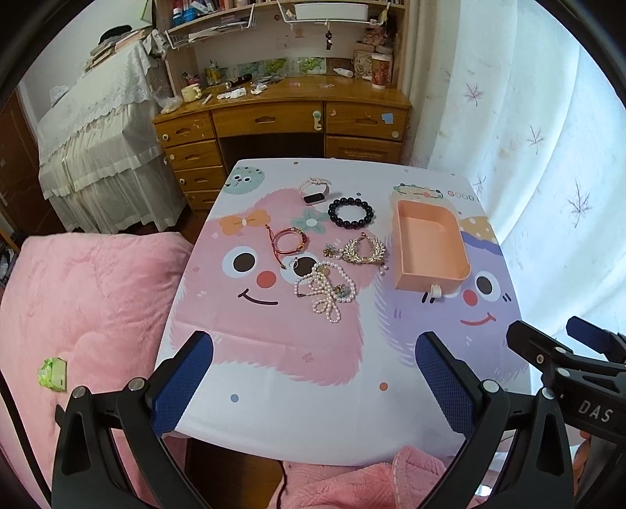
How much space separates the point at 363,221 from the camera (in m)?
0.456

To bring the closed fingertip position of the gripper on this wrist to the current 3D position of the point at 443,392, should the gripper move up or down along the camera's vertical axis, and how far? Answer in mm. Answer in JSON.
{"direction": "down", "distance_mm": 17}

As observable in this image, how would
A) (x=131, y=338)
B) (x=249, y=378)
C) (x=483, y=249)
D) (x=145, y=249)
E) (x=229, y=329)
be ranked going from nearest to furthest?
1. (x=249, y=378)
2. (x=229, y=329)
3. (x=483, y=249)
4. (x=131, y=338)
5. (x=145, y=249)

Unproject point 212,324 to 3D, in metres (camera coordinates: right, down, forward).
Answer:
(-0.161, 0.096, 0.363)

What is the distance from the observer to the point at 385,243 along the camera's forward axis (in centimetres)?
44.0

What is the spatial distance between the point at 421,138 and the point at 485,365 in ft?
2.517

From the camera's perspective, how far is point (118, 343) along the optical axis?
0.462 meters

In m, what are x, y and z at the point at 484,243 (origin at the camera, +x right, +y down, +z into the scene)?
(0.383, -0.049, 0.434)

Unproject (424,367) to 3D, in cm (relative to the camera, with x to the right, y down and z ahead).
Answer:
(5.5, 4.9, 10.0)

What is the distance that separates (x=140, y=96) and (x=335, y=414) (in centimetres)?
147.2

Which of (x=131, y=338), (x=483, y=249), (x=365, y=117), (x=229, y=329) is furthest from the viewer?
(x=365, y=117)

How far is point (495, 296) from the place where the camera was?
1.193 ft

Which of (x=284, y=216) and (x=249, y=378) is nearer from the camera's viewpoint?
(x=249, y=378)

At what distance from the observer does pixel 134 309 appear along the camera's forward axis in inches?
20.49

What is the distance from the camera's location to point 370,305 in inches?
14.70

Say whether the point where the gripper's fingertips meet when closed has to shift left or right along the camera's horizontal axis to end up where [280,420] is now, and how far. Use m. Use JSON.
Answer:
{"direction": "left", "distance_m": 0.042}

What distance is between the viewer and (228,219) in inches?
19.34

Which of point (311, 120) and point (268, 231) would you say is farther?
point (311, 120)

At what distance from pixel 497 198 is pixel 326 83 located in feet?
2.990

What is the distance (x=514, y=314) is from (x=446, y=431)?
0.859ft

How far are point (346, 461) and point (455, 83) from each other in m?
0.816

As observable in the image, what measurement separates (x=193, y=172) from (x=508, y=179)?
1.327 m

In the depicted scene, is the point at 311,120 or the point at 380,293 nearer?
the point at 380,293

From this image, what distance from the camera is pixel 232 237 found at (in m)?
0.462

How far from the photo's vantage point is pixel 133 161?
90.9cm

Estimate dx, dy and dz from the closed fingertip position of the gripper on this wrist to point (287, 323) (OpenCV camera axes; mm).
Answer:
(-36, 53, 233)

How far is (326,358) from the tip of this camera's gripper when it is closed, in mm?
224
